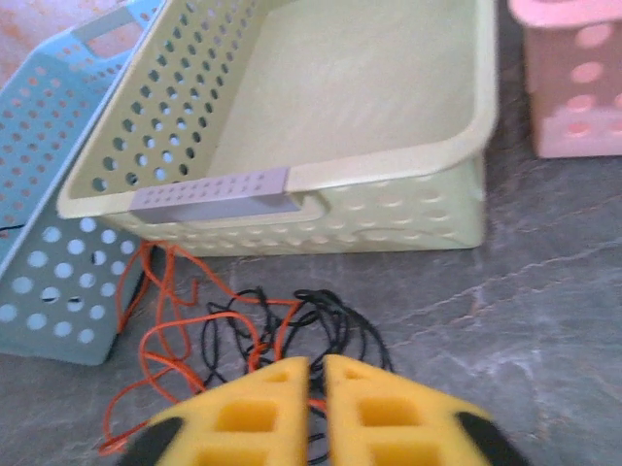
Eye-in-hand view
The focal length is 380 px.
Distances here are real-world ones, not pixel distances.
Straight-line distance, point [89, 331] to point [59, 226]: seven centimetres.
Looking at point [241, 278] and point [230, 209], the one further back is point [241, 278].
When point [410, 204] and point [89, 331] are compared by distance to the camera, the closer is point [410, 204].
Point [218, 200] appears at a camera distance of fourteen centimetres.
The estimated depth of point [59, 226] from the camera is twenty-one centimetres.
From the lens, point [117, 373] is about twenty-three centimetres away.
